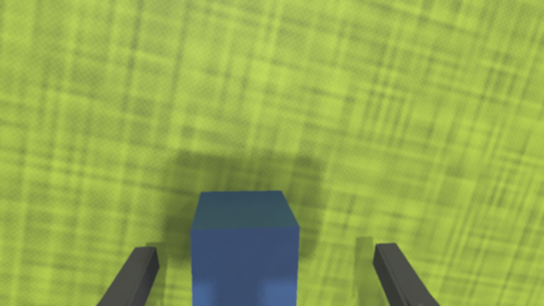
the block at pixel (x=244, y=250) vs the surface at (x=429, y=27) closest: block at pixel (x=244, y=250)
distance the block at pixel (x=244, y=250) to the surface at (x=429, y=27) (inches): 4.4
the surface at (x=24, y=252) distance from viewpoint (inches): 5.1
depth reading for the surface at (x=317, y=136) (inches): 5.3
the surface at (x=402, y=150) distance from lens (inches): 5.6
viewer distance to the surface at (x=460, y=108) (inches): 5.6
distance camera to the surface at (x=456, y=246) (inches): 6.1
